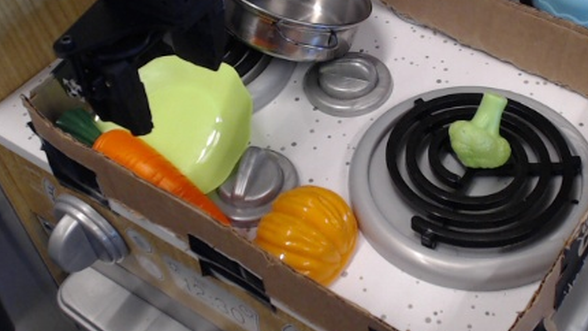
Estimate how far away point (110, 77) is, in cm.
35.9
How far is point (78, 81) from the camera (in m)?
0.357
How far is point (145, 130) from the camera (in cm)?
39.2
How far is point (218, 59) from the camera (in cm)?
42.6
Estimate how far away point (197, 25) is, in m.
0.417
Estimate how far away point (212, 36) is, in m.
0.416
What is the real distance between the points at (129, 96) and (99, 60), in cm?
2.2
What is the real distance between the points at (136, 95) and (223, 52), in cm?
6.6
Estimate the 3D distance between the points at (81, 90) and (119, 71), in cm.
1.8
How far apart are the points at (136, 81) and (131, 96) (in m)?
0.007
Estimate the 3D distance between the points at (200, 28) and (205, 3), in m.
0.056
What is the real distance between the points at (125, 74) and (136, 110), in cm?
2.2
